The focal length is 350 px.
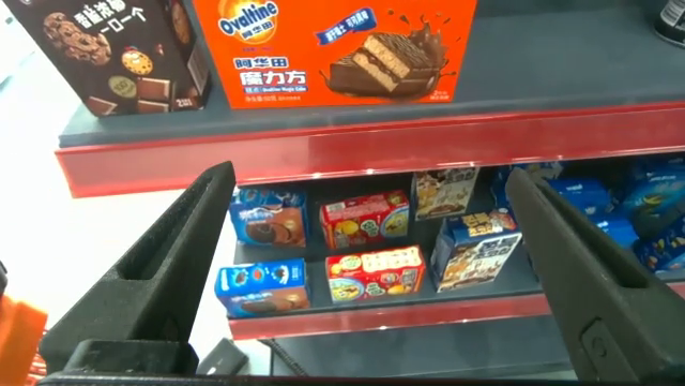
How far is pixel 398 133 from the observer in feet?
0.82

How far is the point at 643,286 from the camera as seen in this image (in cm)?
7.9

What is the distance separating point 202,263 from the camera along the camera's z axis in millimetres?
100

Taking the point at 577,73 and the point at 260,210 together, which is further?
the point at 260,210

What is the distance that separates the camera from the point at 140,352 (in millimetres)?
65

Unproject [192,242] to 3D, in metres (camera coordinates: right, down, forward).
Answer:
(-0.040, 0.012, 0.092)

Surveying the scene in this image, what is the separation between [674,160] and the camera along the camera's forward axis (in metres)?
0.53

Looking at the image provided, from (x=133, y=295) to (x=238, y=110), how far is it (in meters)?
0.20

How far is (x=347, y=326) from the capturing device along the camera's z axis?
55.2 centimetres

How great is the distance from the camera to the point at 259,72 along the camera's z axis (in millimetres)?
236

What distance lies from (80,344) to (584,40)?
386 mm

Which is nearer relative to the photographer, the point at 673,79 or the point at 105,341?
the point at 105,341

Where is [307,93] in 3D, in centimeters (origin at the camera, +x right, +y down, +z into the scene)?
(-2.5, -7.4, 24.9)

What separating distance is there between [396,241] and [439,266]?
0.10m

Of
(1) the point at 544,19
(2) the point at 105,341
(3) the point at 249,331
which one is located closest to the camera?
(2) the point at 105,341

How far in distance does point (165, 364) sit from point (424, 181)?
52.5cm

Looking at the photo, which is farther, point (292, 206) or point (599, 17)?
point (292, 206)

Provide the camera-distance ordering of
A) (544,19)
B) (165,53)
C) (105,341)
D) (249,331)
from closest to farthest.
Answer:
(105,341)
(165,53)
(544,19)
(249,331)

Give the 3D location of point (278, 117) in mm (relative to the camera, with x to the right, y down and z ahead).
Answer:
(-46, -57, 251)

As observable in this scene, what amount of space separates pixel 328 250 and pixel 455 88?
1.342 ft

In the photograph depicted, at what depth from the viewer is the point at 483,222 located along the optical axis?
463 mm

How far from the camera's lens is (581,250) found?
8.7 cm

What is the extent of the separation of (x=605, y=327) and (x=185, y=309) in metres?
0.10
